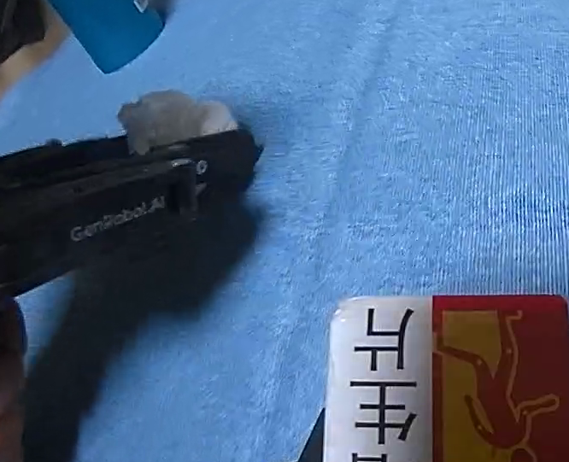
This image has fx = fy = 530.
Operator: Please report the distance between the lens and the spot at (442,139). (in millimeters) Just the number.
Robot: 194
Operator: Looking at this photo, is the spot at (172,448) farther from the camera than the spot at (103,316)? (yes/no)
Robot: No.
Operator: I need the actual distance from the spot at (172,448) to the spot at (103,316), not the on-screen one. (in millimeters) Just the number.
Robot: 80
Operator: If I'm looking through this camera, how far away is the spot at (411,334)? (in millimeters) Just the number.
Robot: 90
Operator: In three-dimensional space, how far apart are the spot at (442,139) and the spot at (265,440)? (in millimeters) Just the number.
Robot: 127
